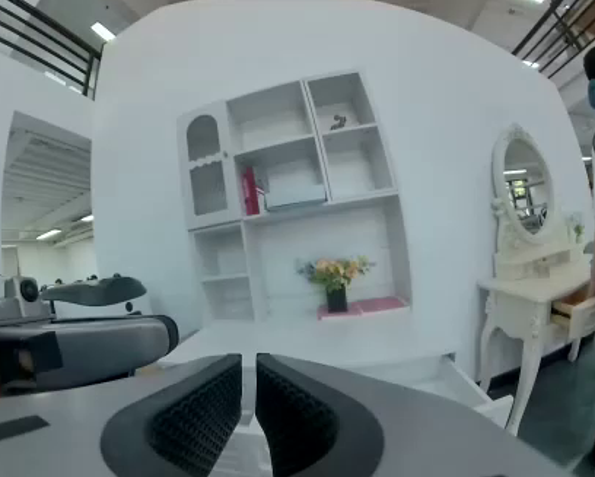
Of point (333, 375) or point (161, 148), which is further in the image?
point (161, 148)

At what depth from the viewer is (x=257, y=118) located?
48.19 inches

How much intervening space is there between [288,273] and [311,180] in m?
0.527

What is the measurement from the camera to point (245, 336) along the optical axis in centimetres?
86.8

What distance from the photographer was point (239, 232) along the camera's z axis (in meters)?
1.167

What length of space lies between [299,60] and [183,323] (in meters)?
1.853

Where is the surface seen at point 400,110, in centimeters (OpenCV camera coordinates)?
(62.1, -74.1, 116.8)

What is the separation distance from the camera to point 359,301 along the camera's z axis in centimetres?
115.2

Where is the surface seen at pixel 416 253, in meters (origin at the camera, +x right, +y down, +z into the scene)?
(0.647, 0.076, 1.157)

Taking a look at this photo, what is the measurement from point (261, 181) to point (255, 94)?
0.472m

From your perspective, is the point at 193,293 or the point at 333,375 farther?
the point at 193,293

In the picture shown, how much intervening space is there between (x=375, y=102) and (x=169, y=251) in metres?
1.427

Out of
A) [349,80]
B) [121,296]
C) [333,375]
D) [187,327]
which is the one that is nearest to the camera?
[333,375]

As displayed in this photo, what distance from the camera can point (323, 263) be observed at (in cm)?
93.1

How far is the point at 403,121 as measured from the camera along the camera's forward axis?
1.167 m

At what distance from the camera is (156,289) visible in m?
1.252

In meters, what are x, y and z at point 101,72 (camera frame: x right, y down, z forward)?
(-1.958, -1.807, 1.421)

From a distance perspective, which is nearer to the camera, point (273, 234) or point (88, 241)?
point (273, 234)

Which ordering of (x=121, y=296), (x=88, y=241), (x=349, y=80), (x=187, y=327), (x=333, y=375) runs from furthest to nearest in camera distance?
(x=88, y=241) > (x=187, y=327) > (x=349, y=80) > (x=121, y=296) > (x=333, y=375)

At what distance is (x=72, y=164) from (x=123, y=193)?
133.4 centimetres

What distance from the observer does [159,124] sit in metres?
1.283

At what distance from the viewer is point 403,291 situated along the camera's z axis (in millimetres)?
1026

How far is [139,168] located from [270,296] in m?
1.293
